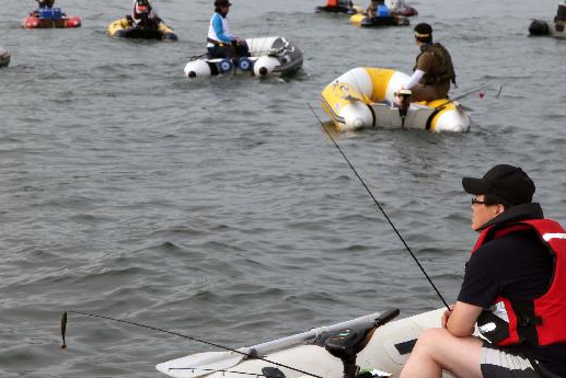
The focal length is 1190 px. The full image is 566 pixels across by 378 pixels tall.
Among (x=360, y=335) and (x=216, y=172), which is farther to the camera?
(x=216, y=172)

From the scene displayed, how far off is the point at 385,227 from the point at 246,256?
205cm

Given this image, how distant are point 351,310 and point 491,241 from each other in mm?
3815

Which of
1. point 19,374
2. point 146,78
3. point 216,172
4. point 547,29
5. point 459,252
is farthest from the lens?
point 547,29

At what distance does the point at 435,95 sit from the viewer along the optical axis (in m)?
17.7

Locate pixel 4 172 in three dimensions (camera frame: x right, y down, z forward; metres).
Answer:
(-3.48, -0.21, 14.87)

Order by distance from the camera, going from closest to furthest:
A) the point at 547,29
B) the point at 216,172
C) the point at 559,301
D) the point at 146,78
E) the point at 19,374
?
1. the point at 559,301
2. the point at 19,374
3. the point at 216,172
4. the point at 146,78
5. the point at 547,29

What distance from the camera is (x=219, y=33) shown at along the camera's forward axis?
23.2 meters

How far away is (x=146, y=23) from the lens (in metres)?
30.1

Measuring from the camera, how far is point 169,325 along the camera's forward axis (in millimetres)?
9299

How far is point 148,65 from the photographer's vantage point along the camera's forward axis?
88.3 feet

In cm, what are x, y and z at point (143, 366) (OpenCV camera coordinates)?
(-97, 124, 832)

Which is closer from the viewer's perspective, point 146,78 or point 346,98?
point 346,98

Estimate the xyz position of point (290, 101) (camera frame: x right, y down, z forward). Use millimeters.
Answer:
(139, -1600, 21839)

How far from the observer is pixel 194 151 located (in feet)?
55.4

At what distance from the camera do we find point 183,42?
32574 mm

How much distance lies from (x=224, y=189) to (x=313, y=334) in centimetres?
756

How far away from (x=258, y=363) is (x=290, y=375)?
19 centimetres

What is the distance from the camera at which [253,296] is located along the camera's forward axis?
32.9 feet

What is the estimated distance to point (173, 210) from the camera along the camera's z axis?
13.1 metres

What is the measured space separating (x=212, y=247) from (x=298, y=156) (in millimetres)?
5442

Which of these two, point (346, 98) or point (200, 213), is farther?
point (346, 98)

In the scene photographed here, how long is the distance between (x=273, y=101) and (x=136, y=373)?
13937 mm
